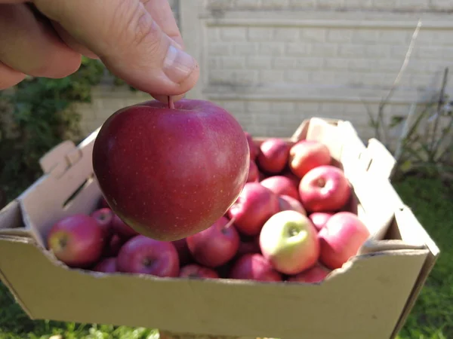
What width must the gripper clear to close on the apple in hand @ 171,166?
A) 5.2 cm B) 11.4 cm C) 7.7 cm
C
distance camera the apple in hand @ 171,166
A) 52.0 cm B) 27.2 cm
B
